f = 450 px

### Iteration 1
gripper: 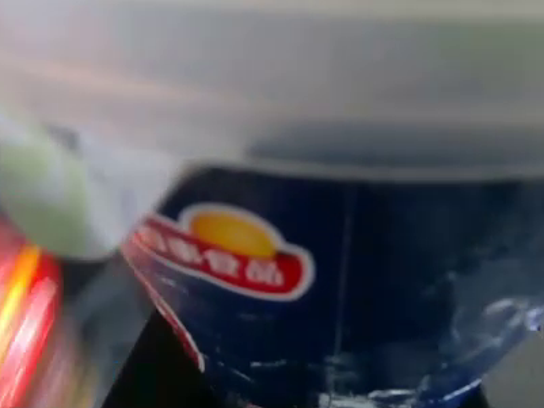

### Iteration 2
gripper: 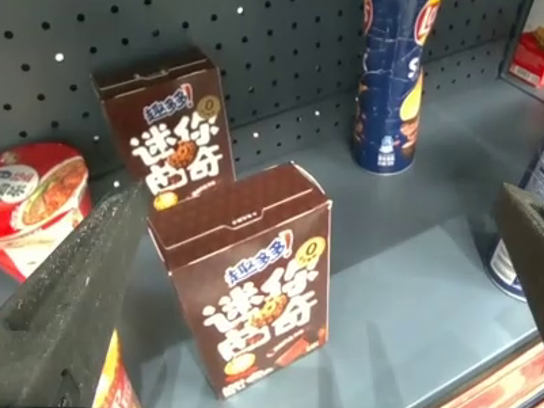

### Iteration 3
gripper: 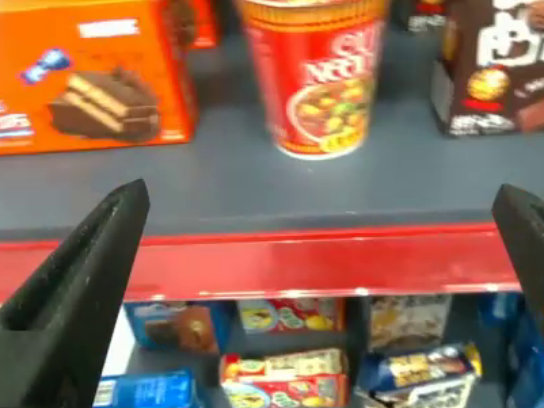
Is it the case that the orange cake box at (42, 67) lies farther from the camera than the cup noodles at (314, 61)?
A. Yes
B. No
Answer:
A
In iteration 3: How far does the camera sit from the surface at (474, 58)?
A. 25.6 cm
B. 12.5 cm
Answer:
A
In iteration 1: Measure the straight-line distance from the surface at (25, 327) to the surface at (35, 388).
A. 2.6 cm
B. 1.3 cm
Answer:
A
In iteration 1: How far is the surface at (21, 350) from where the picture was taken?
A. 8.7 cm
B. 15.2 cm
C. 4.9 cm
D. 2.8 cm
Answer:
B
